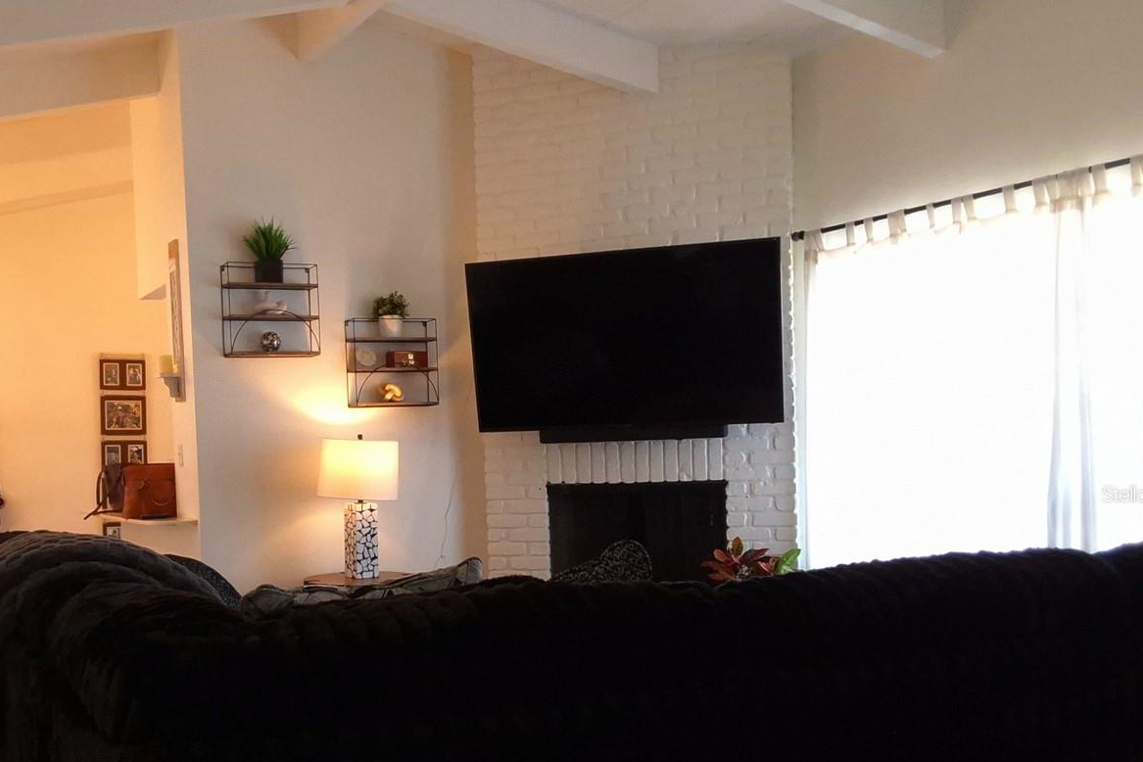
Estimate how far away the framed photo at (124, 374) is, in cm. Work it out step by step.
Edges: (98, 374), (146, 374)
True span ≈ 33.7 cm
Apparent span = 146 - 98 = 48 px
Focal length ≈ 1270 px
Depth = focal length * true span / apparent span = 1270 * 33.7 / 48 = 891.6 cm
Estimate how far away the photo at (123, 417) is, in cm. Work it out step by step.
Edges: (100, 415), (146, 415)
True span ≈ 30.9 cm
Apparent span = 146 - 100 = 46 px
Depth = focal length * true span / apparent span = 1270 * 30.9 / 46 = 853.1 cm
